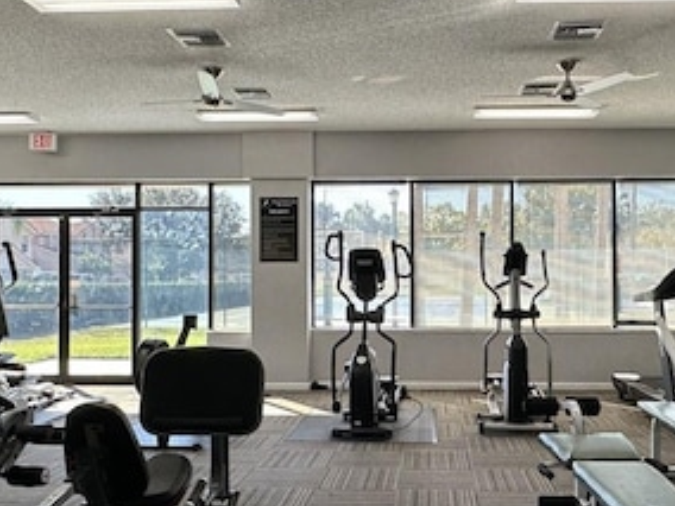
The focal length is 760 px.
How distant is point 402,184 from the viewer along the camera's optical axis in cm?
845

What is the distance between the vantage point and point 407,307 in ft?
27.6

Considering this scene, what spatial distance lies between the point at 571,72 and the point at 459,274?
3105mm

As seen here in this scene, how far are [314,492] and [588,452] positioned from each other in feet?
6.07

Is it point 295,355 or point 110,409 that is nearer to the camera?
point 110,409

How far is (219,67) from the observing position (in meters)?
5.88

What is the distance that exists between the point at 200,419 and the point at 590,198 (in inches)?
226

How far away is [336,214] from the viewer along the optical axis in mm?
8583

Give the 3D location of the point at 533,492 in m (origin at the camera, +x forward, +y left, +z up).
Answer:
(4.46, -1.18, -1.44)

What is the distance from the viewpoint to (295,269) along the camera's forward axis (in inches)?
330

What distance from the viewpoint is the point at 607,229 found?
8170mm

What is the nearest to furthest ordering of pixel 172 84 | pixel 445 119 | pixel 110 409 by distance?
pixel 110 409
pixel 172 84
pixel 445 119

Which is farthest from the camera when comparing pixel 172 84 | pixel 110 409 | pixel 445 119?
pixel 445 119

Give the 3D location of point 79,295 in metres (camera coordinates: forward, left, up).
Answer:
(8.94, 2.92, -0.50)

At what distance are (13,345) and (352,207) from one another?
168 inches

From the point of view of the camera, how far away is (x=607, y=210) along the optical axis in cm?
817

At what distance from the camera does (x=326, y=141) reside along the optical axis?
27.6 ft

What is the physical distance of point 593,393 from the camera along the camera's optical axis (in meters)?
7.82

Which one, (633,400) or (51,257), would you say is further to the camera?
(51,257)

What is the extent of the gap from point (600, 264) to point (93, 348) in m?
5.81

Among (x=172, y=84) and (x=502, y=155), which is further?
(x=502, y=155)

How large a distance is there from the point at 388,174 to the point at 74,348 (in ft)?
13.5

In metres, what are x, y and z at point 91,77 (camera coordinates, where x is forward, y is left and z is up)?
(6.20, 1.92, 1.38)
